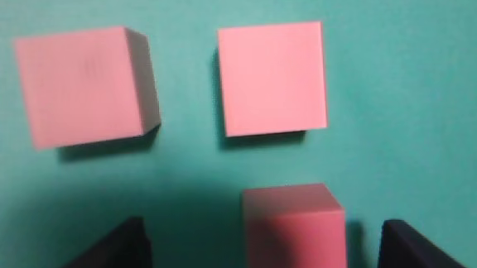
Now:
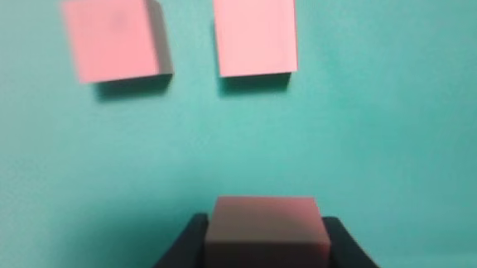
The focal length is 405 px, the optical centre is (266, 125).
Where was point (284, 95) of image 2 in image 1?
[303, 156]
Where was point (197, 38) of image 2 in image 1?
[194, 86]
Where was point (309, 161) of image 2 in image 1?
hidden
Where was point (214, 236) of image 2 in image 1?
on the gripper
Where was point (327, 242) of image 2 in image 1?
on the gripper
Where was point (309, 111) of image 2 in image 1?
[334, 175]
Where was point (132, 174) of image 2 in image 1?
hidden
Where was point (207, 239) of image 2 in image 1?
on the gripper
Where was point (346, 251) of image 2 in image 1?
on the gripper
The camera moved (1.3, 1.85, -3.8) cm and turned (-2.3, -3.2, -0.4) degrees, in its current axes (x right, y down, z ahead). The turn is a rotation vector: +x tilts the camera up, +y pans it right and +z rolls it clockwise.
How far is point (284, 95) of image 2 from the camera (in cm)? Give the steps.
In image 1: (303, 156)
Lens distortion: small
With the camera's turn undone = (303, 156) rotated by (2.3, 3.2, 0.4) degrees = (326, 140)
Disparity in y = 140 - 95 = 45 px
Pixels from centre = 140 - 125 = 15 px
Depth = (focal length * move down - pixels from centre * move ahead) / disparity = (405 * 1.85 - 15 * (-3.8)) / 45 = (749.25 - (-57)) / 45 = 806.25 / 45 = 17.9 cm
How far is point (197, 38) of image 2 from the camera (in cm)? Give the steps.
In image 1: (194, 86)
Lens distortion: small
With the camera's turn undone = (194, 86) rotated by (2.3, 3.2, 0.4) degrees = (217, 69)
Disparity in y = 69 - 38 = 31 px
Pixels from centre = 69 - 125 = -56 px
Depth = (focal length * move down - pixels from centre * move ahead) / disparity = (405 * 1.85 - (-56) * (-3.8)) / 31 = (749.25 - 212.8) / 31 = 536.45 / 31 = 17.3 cm
